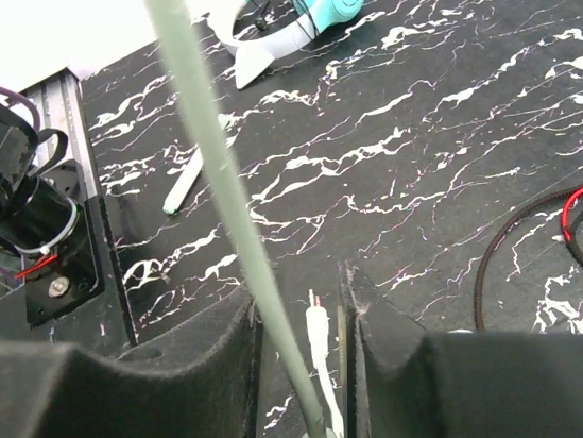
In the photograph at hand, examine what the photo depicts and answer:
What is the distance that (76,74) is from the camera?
0.671 meters

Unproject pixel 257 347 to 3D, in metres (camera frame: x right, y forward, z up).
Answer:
(-0.008, 0.115, -0.032)

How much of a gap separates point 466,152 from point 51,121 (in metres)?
0.521

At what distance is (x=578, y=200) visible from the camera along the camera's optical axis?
1.035 feet

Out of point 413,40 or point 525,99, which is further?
point 413,40

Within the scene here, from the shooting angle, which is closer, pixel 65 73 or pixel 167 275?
pixel 167 275

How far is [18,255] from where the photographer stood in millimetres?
479

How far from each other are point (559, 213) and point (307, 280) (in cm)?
19.1

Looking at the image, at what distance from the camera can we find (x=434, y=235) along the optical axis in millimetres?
338

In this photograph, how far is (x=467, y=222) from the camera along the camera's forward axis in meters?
0.335

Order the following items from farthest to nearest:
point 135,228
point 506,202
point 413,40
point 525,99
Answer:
point 413,40
point 135,228
point 525,99
point 506,202

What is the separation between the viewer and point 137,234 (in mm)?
443

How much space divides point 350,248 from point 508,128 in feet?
0.555

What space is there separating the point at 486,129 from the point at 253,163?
215 millimetres

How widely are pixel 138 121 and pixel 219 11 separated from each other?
0.584 ft

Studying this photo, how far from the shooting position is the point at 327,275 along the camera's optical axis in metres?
0.349

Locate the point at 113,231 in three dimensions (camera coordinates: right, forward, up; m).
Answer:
(-0.170, 0.456, -0.012)

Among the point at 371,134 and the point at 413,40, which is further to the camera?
the point at 413,40

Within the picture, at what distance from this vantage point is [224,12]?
0.591m

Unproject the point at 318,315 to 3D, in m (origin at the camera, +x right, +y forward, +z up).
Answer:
(0.020, 0.333, -0.069)

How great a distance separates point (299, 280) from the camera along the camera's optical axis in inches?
13.99

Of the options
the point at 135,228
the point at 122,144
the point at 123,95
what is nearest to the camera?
the point at 135,228

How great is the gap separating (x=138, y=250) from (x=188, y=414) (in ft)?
1.282
